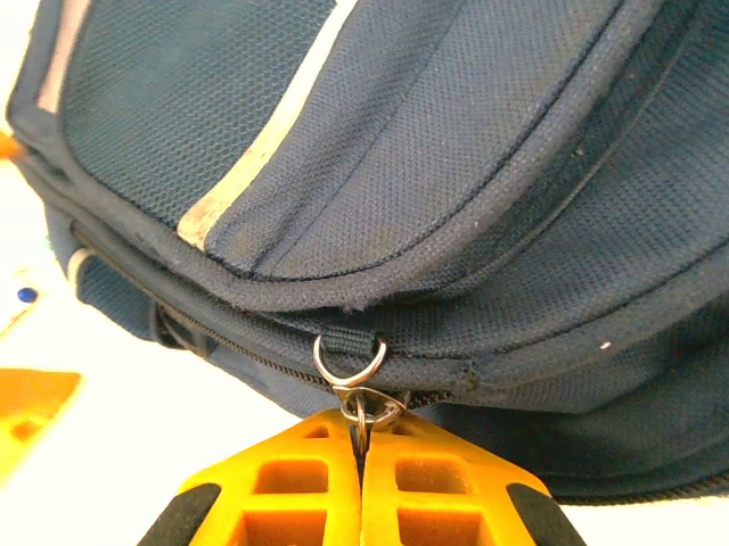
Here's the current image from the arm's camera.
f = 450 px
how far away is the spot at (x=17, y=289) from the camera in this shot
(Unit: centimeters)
roughly 38.6 cm
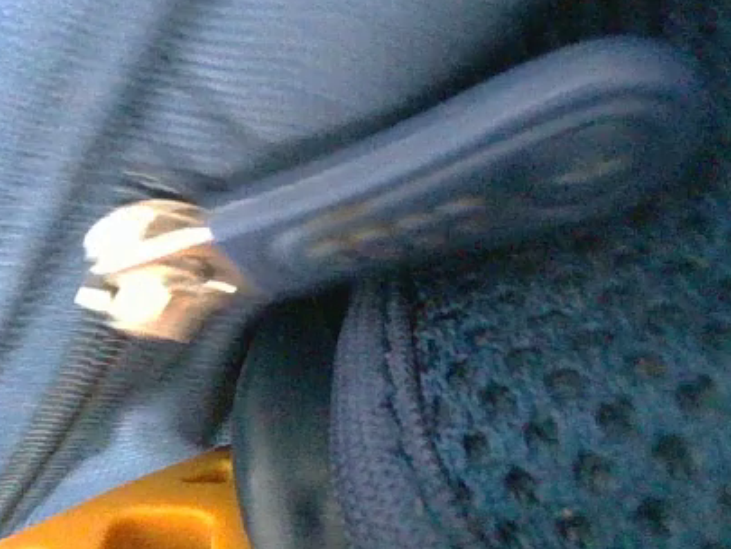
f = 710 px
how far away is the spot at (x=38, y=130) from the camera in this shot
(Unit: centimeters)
roughly 6.6 cm
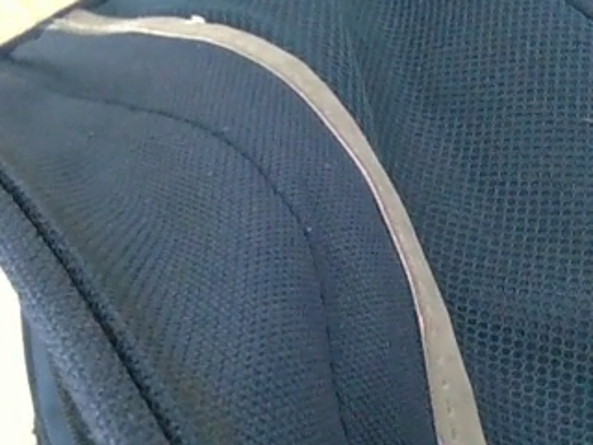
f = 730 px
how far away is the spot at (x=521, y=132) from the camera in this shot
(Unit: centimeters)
roughly 15.0 cm
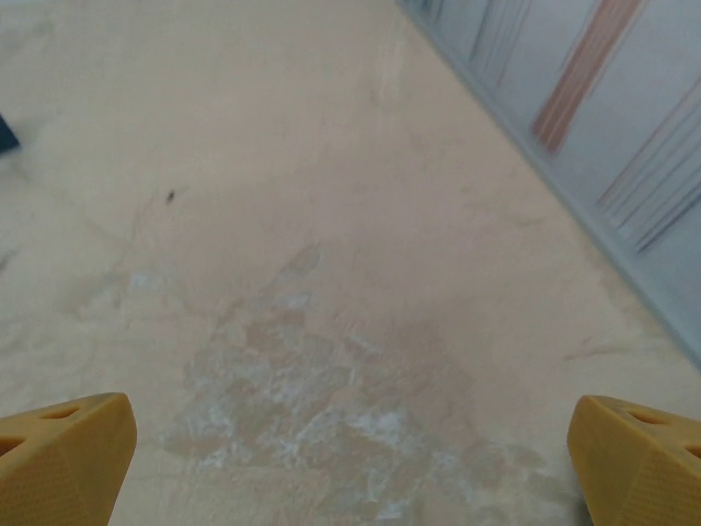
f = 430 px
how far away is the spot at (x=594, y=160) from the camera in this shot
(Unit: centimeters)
roughly 31.1 cm
